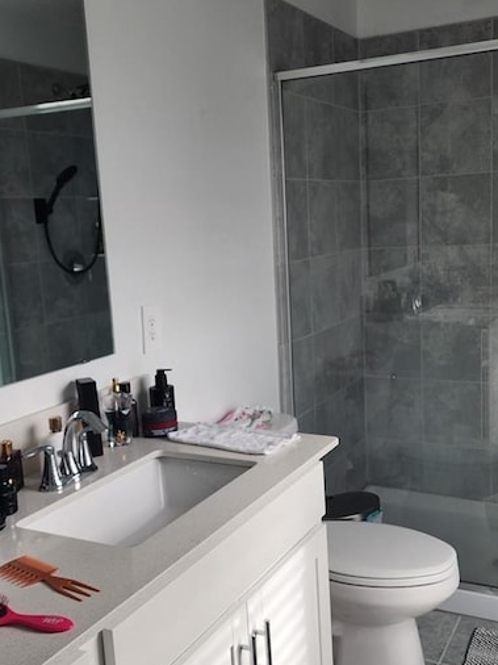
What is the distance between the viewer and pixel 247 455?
71.9 inches

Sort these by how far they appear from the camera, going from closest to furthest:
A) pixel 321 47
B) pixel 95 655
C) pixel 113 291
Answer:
pixel 95 655
pixel 113 291
pixel 321 47

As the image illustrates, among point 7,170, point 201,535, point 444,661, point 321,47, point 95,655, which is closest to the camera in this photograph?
point 95,655

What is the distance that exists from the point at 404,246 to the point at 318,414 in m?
0.75

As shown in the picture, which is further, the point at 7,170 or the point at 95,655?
the point at 7,170

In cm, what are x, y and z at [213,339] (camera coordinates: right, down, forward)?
(-11, 2, 252)

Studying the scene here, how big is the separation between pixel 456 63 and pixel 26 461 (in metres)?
1.94

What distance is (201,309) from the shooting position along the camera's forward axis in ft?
8.03

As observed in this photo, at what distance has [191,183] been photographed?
2.38m

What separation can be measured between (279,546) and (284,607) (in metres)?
0.15

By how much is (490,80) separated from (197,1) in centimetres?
102

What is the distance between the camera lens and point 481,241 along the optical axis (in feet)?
9.09

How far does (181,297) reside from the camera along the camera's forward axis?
2.34 metres

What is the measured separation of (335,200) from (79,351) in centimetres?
153

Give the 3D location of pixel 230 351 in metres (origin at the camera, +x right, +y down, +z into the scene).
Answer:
(-0.06, 0.06, 2.62)

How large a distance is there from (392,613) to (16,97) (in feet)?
5.61

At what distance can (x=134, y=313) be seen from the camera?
214cm

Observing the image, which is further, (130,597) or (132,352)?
(132,352)

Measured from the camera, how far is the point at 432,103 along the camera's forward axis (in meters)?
2.83

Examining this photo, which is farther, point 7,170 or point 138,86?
point 138,86

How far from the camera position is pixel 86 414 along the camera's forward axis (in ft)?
6.00

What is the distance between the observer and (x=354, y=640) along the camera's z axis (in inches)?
93.7

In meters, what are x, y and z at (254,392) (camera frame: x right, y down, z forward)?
(0.02, 0.21, 2.77)
